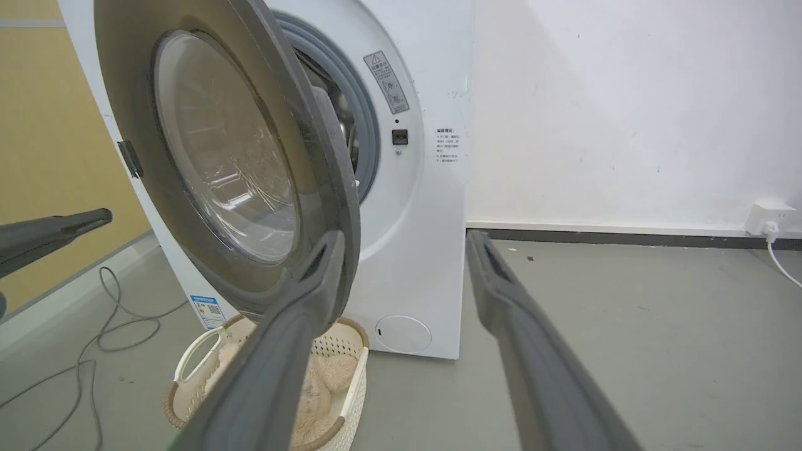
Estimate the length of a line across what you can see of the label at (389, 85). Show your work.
True size: about 8.1 cm
Edge pixels: (372, 53), (402, 110)
Size in the image = sqrt((402 - 372)^2 + (110 - 53)^2) = 64 px
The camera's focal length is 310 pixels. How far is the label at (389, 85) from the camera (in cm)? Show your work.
Depth = focal length * true size / size in the image = 310 * 8.1 / 64 = 39.2 cm
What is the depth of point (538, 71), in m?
0.790
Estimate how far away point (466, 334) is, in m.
0.722
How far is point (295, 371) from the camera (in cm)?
7.0
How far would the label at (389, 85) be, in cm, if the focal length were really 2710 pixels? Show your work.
Depth = focal length * true size / size in the image = 2710 * 8.1 / 64 = 343.0 cm
